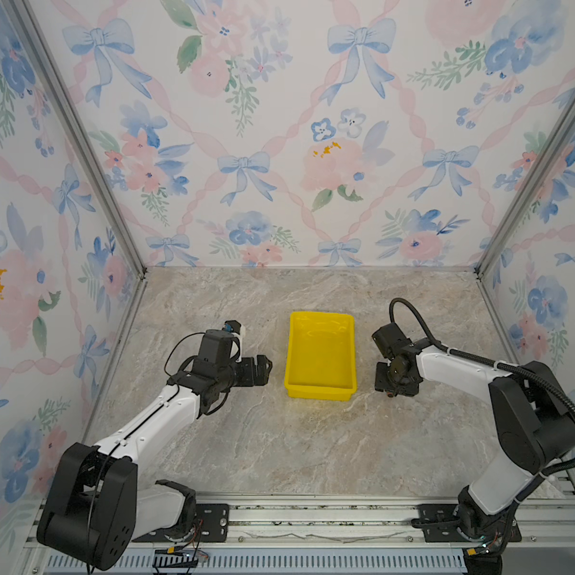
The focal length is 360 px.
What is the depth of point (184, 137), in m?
0.916
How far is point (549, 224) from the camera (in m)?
0.955
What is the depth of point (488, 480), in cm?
60.4
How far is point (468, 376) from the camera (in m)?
0.570
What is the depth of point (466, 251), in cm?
120.9
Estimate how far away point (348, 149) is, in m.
0.940
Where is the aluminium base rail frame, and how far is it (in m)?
(423, 530), 0.746 m
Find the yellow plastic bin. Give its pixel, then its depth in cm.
(320, 366), 99.4 cm
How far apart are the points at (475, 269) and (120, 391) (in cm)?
119.0
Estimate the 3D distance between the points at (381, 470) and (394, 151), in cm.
80.3
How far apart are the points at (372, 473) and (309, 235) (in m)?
0.709
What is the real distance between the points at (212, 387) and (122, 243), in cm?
71.7
